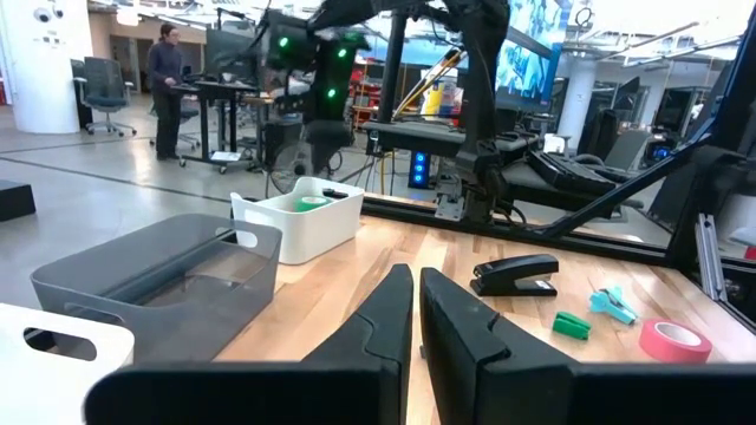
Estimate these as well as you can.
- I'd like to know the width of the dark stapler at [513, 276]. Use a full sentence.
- Edge to edge, the dark stapler at [513, 276] spans 5.5 centimetres.
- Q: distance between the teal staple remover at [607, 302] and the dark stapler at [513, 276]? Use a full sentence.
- The direct distance between the teal staple remover at [607, 302] and the dark stapler at [513, 276] works out to 13.2 centimetres.
